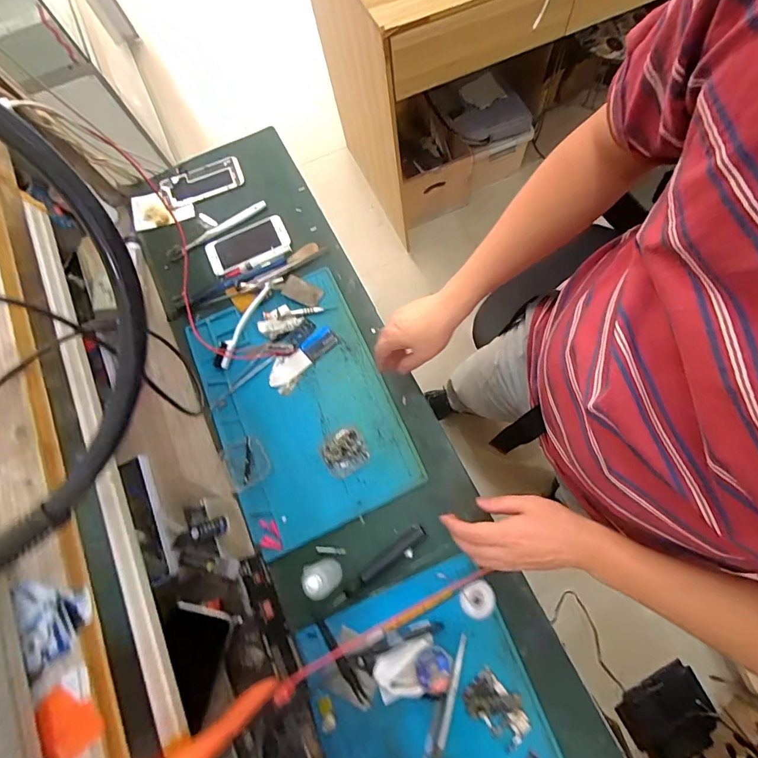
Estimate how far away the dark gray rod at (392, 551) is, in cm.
54.1
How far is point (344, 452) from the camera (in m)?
0.572
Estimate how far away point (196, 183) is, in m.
0.743
